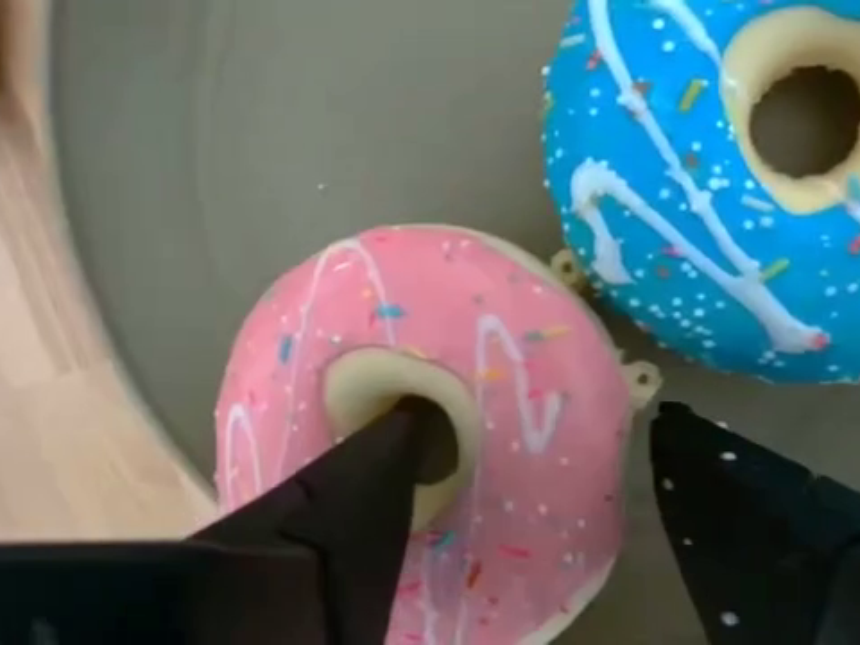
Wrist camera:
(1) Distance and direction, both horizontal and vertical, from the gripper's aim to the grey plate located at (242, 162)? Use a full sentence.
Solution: To point right at the grey plate located at (242, 162), I need to shift 6.7 centimetres left and 4.4 centimetres up.
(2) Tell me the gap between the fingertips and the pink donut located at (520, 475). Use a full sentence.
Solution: The gap between the jaw tips and the pink donut located at (520, 475) is about 1.8 centimetres.
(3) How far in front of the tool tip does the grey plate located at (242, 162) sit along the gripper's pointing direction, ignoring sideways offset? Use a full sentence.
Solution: The forward offset of the grey plate located at (242, 162) from the gripper's fingertips along the gripper's axis is 4.7 centimetres.
